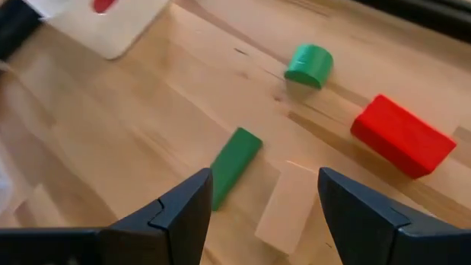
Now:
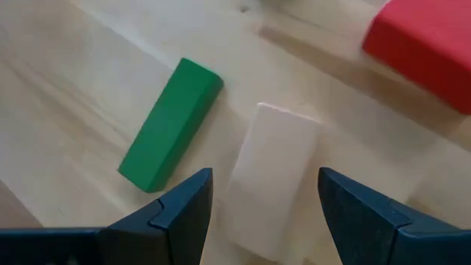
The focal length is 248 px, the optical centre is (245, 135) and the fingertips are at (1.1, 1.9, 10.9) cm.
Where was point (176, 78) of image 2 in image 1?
[235, 140]
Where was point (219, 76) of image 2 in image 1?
[261, 140]
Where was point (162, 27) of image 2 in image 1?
[226, 104]
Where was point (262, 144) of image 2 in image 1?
[288, 186]
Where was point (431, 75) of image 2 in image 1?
[389, 153]
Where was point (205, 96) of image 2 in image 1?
[251, 152]
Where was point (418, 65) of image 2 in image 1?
[382, 147]
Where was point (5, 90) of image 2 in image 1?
[111, 135]
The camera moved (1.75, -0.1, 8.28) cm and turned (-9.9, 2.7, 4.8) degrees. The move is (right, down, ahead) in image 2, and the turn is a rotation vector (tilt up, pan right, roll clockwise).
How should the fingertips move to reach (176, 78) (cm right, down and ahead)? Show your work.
Same point in image 1: (235, 140)
Lens distortion: small
Corrected for the turn = (235, 140) rotated by (9.9, -2.7, -4.8) degrees = (222, 98)
Shift in x = 222 - 176 = 46 px
Pixels from centre = 222 - 245 = -23 px
Depth = (focal length * move right - pixels from centre * move ahead) / shift = (248 * 1.75 - (-23) * 8.28) / 46 = (434 - (-190.44)) / 46 = 624.44 / 46 = 13.6 cm
Right of the camera = (x - centre x) * depth / focal length = (176 - 245) * 13.6 / 248 = -3.8 cm
Down from the camera = (y - centre y) * depth / focal length = (78 - 135) * 13.6 / 248 = -3.1 cm
Offset = (right, down, depth) - fingertips = (-3.8, -3.1, 13.6) - (1.1, 1.9, 10.9) = (-4.9, -5.0, 2.7) cm
Between the fingers? no
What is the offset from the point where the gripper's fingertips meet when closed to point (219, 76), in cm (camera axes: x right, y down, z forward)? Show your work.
Same point in image 1: (261, 140)
Lens distortion: small
Corrected for the turn = (261, 140) rotated by (9.9, -2.7, -4.8) degrees = (248, 96)
Shift in x = 248 - 219 = 29 px
Pixels from centre = 248 - 245 = 3 px
Depth = (focal length * move right - pixels from centre * move ahead) / shift = (248 * 1.75 - 3 * 8.28) / 29 = (434 - 24.84) / 29 = 409.16 / 29 = 14.1 cm
Right of the camera = (x - centre x) * depth / focal length = (219 - 245) * 14.1 / 248 = -1.5 cm
Down from the camera = (y - centre y) * depth / focal length = (76 - 135) * 14.1 / 248 = -3.4 cm
Offset = (right, down, depth) - fingertips = (-1.5, -3.4, 14.1) - (1.1, 1.9, 10.9) = (-2.6, -5.3, 3.2) cm
Between the fingers? no
